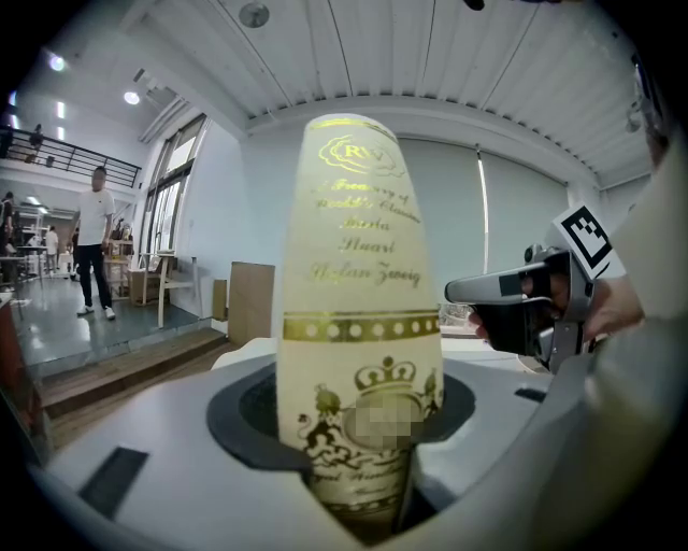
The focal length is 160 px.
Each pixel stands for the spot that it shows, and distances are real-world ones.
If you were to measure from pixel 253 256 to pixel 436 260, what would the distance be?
1895 mm

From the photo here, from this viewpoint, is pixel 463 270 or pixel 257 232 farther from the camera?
pixel 257 232

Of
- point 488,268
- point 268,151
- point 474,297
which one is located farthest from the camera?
point 268,151

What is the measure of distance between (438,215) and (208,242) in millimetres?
2746

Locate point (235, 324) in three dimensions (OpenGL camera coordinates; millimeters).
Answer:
(-1226, -567, -1610)

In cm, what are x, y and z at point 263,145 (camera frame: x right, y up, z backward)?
(-98.7, 159.7, -157.7)

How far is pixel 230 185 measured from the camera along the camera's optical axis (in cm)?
167.2

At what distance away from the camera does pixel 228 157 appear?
5.507ft

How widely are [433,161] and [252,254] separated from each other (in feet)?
7.290

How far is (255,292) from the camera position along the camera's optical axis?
5.218ft

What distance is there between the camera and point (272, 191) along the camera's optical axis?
1.563 m

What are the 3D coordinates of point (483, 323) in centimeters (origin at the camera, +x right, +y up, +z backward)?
(16.0, -5.6, -14.9)

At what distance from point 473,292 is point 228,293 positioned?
216.5cm

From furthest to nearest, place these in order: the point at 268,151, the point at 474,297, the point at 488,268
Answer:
the point at 268,151 > the point at 488,268 > the point at 474,297

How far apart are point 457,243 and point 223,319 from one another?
270.7 centimetres

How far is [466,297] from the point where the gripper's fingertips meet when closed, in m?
0.126

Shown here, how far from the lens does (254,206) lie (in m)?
1.608

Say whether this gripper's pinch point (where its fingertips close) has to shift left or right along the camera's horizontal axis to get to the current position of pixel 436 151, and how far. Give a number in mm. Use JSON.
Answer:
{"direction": "right", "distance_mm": 1036}

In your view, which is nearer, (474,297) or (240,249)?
(474,297)

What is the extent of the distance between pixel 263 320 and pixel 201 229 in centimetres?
158.1

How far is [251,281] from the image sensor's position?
1603 mm

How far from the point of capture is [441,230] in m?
1.446

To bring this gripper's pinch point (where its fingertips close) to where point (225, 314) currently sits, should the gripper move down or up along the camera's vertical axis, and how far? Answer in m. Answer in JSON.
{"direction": "down", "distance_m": 0.423}

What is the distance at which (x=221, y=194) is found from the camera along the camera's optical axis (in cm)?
170.0

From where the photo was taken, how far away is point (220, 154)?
1.708 m

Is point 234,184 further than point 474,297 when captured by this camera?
Yes

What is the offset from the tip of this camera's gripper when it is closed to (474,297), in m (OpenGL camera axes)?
(0.122, 0.031, -0.025)
